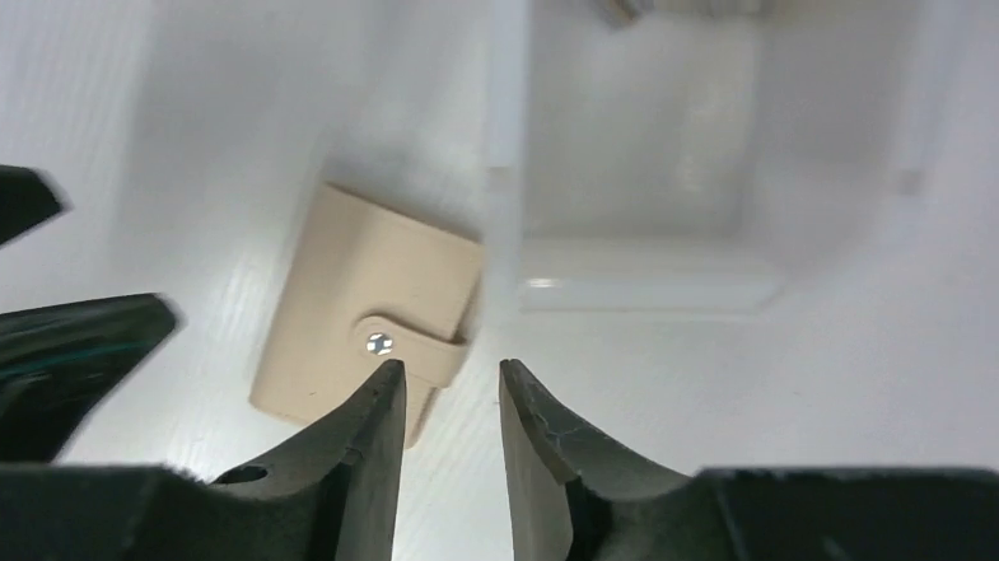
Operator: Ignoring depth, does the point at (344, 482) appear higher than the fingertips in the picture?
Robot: no
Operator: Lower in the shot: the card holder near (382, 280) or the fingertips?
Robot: the fingertips
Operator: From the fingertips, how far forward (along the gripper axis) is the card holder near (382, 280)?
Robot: approximately 0.076 meters
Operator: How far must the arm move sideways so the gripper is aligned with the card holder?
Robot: 0.030 meters to the left
